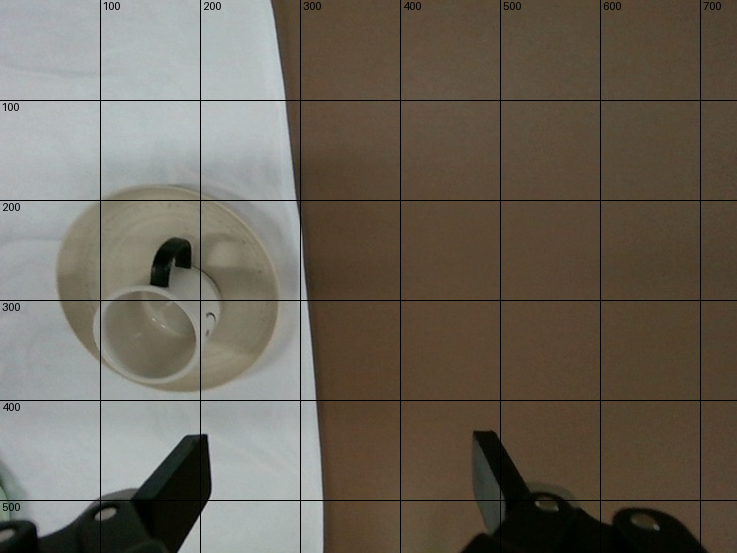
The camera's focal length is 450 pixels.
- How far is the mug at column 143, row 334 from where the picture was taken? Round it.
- 19 inches
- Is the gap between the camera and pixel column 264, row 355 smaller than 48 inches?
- yes
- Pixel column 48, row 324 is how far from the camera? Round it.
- 19 inches
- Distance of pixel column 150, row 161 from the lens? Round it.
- 17 inches
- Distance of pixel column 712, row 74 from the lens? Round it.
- 17 inches
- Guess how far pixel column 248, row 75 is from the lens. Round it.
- 16 inches
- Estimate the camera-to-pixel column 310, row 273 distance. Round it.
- 19 inches
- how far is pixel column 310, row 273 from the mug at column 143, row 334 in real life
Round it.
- 7 inches
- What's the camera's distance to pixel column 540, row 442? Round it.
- 21 inches
